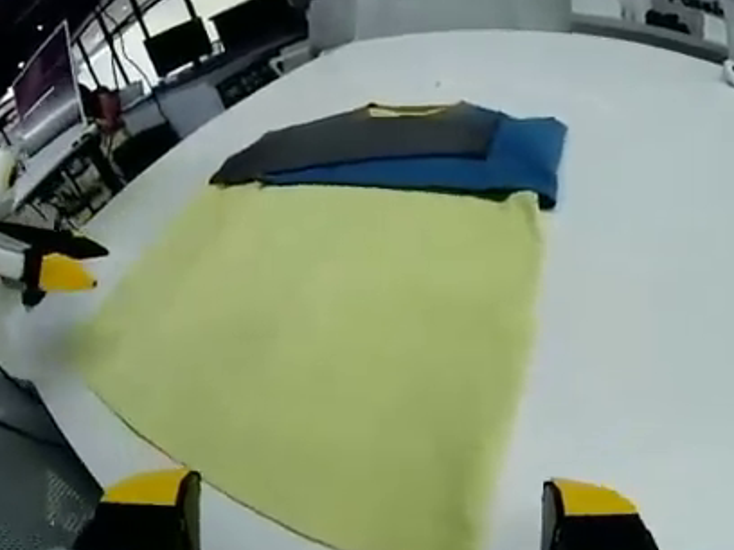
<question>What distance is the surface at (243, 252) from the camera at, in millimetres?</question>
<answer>289mm</answer>
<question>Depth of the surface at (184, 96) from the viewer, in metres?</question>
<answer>1.968m</answer>
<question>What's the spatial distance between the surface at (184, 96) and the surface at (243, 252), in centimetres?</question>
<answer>225.8cm</answer>
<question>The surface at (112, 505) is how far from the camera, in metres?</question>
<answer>0.068m</answer>
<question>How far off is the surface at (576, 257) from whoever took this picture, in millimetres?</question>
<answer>204mm</answer>
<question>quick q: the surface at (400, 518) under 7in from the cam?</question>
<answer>yes</answer>
